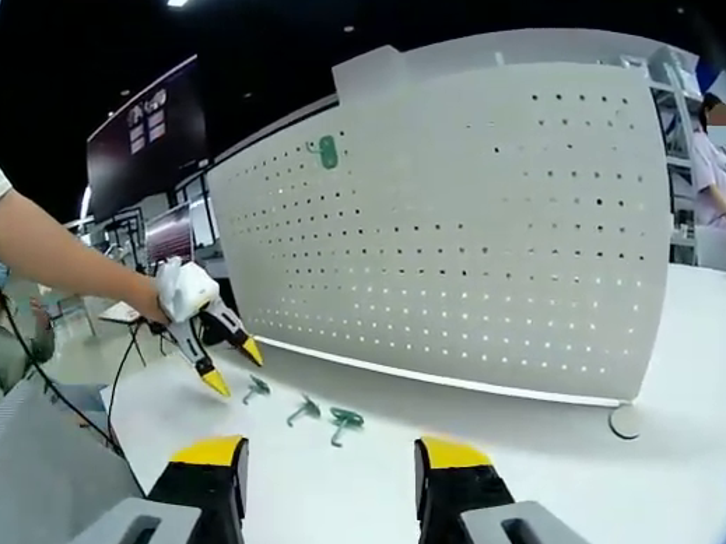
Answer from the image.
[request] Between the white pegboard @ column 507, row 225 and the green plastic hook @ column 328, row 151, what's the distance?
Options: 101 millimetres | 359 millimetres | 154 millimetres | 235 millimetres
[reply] 235 millimetres
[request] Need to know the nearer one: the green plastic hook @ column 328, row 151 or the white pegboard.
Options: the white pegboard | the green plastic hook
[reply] the white pegboard
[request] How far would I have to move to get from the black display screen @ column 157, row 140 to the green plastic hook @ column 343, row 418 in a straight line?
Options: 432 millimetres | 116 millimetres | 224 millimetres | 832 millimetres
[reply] 832 millimetres
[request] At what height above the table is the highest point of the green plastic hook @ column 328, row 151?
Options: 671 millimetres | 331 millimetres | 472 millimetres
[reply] 331 millimetres
